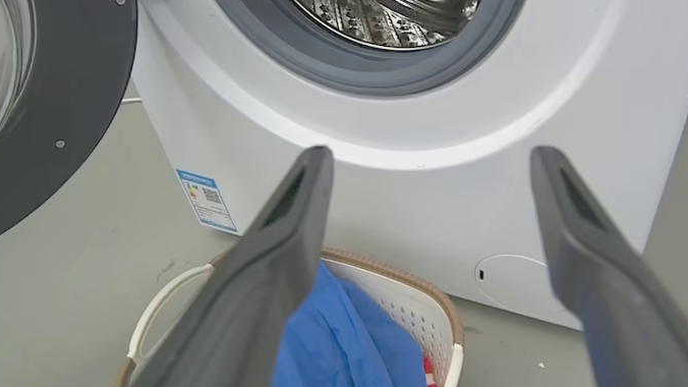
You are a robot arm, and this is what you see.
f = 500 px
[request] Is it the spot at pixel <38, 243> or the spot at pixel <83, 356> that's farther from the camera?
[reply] The spot at pixel <38, 243>
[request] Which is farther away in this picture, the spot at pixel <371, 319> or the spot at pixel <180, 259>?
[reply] The spot at pixel <180, 259>
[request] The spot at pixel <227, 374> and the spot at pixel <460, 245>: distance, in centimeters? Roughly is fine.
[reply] Approximately 53 cm
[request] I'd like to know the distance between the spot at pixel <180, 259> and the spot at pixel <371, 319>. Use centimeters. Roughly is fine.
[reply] Approximately 38 cm
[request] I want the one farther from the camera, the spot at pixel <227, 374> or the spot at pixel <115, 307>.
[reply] The spot at pixel <115, 307>
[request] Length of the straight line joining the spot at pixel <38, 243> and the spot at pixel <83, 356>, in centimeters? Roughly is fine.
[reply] Approximately 28 cm
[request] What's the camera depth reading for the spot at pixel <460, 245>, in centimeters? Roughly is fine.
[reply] Approximately 58 cm
